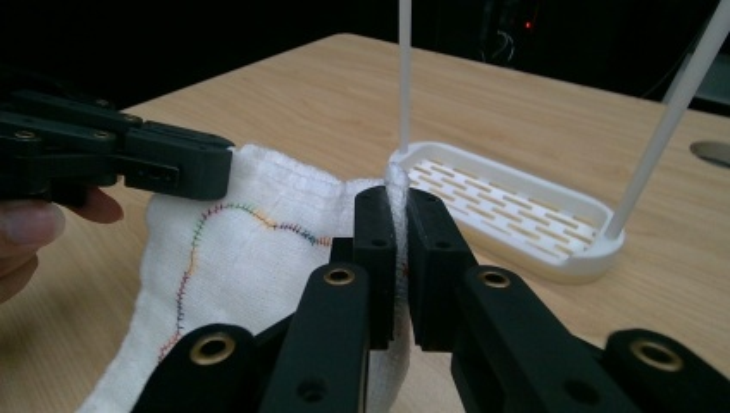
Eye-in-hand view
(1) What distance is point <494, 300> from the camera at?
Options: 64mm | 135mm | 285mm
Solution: 64mm
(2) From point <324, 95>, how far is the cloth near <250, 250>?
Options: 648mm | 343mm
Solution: 343mm
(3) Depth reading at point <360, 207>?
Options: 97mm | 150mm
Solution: 97mm
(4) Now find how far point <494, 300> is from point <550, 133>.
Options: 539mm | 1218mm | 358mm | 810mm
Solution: 358mm
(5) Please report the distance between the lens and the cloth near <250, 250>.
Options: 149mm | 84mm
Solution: 149mm
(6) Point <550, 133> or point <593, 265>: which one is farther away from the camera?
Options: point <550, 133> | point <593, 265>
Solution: point <550, 133>
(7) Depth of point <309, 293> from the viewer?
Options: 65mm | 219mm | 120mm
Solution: 65mm
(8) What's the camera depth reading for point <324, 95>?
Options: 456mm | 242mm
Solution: 456mm
